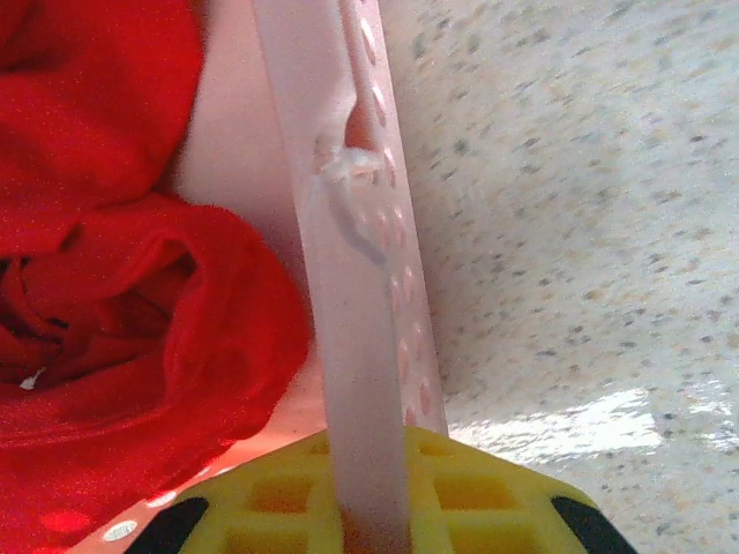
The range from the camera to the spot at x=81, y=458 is 0.125 m.
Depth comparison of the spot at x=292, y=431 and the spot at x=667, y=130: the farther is the spot at x=292, y=431.
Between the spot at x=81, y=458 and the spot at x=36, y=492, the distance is 0.013 m.
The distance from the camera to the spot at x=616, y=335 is 0.131 m.
